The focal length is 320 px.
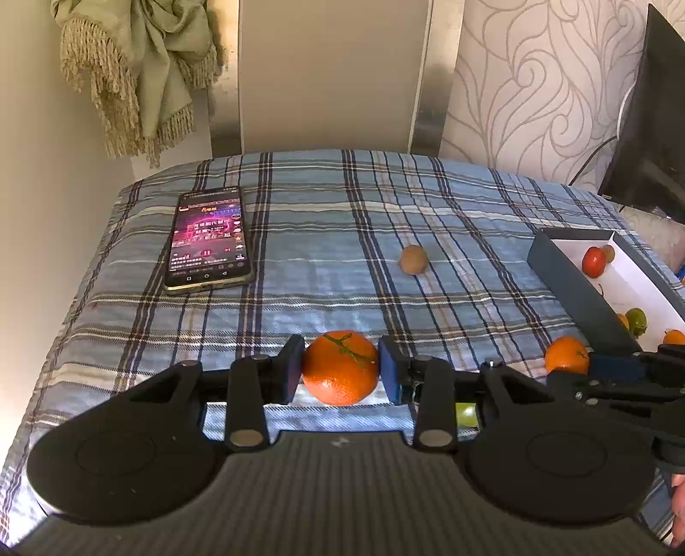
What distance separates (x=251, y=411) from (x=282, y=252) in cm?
21.8

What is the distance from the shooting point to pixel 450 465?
2.00 inches

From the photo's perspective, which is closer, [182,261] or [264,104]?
[182,261]

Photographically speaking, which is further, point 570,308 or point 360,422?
point 570,308

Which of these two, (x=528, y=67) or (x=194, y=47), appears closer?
(x=194, y=47)

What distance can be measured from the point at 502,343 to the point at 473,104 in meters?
0.487

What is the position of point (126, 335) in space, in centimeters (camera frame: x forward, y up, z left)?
(19.4, -4.9, 15.9)

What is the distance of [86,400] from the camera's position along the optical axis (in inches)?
5.79

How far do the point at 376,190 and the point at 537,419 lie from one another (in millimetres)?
343

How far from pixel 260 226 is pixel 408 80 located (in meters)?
0.341

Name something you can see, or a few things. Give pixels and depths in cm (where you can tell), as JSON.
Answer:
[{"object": "dark screen", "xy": [655, 128]}, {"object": "lit phone", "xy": [209, 240], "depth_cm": 27.5}, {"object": "fringed scarf", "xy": [141, 64], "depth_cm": 26.4}, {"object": "orange tangerine", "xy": [341, 368], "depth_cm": 13.0}]

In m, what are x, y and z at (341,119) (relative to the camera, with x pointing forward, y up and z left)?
(0.477, 0.239, 0.000)

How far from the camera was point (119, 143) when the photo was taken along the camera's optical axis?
0.352m

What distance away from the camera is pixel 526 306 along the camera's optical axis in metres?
0.251

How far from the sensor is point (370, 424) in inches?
6.63

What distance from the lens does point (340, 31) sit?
381 millimetres

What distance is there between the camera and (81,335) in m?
0.185

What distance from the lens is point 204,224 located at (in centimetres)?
29.4
